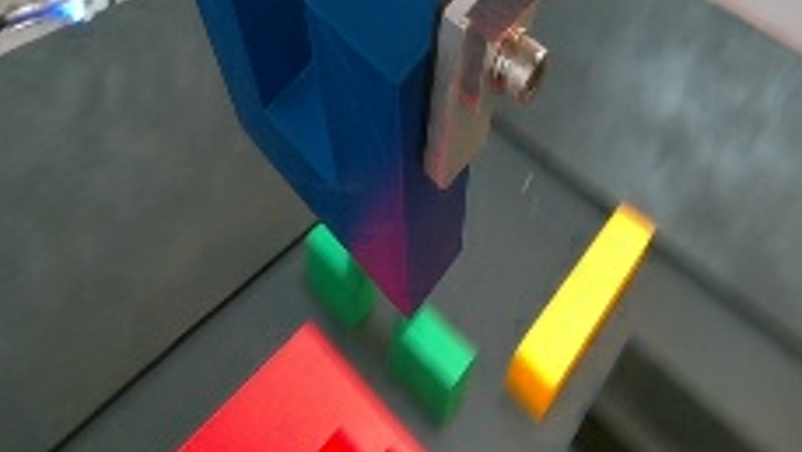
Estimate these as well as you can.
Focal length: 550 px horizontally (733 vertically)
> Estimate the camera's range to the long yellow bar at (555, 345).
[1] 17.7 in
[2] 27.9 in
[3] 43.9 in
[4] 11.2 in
1
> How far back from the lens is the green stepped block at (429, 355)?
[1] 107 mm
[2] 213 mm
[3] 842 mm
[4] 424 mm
4
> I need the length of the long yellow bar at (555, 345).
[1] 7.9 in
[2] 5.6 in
1
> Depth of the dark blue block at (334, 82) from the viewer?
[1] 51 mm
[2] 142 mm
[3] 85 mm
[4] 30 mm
2
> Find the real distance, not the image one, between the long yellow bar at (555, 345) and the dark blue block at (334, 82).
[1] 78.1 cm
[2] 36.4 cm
2
